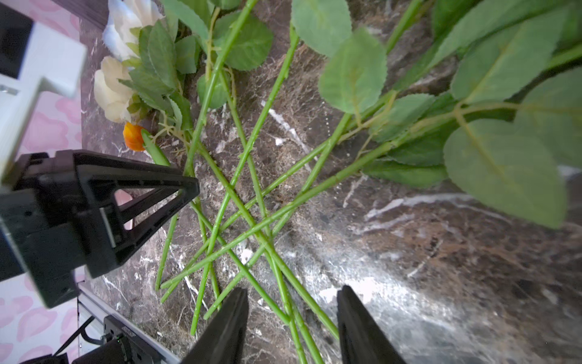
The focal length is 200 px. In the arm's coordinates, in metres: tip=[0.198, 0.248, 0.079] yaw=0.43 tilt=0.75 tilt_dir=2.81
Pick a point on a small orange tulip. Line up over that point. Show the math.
Small orange tulip: pixel (132, 130)
Going straight down, the gripper lands at: (343, 257)
Error right in the picture ~ -0.287 m
Error up in the picture ~ 0.121 m
Picture right, in the arm's axes = (cos(yaw), sin(yaw)) = (cos(0.43), sin(0.43)) = (0.909, 0.417)
Picture up, in the arm's axes = (-sin(yaw), cos(yaw)) = (-0.417, 0.909)
Move = error right * picture right + error up * picture up = -0.287 * (0.909, 0.417) + 0.121 * (-0.417, 0.909) = (-0.311, -0.010) m
Target = tip + move = (0.198, 0.248) + (-0.311, -0.010) = (-0.113, 0.238) m
Length of the move = sqrt((-0.311)**2 + (-0.010)**2) = 0.311 m
Already lined up (within 0.02 m)? 0.311 >= 0.02, so no
